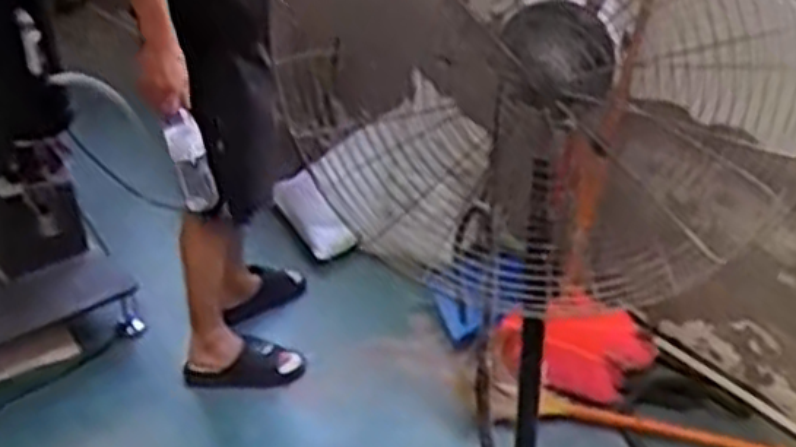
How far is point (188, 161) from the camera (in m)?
1.815
